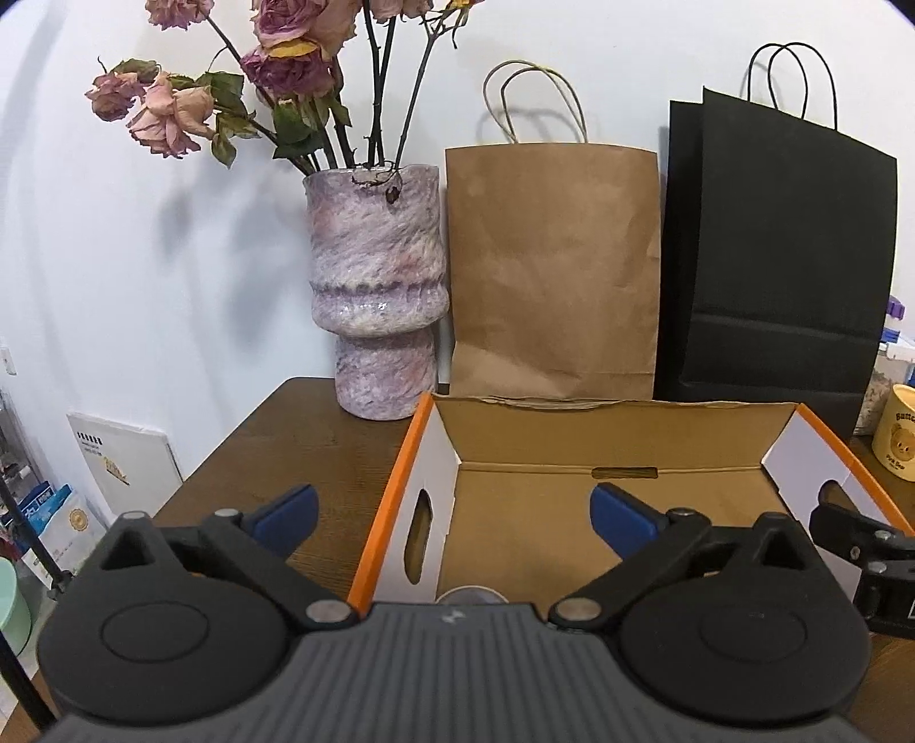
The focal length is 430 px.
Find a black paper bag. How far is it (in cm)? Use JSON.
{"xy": [779, 241], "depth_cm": 27.8}
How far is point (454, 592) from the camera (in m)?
0.218
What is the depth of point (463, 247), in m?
0.398
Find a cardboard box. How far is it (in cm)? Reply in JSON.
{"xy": [506, 475], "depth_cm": 33.6}
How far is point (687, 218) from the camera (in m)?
0.317
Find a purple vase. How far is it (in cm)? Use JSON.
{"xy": [379, 287], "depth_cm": 34.8}
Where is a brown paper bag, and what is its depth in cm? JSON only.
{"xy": [554, 230], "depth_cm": 36.2}
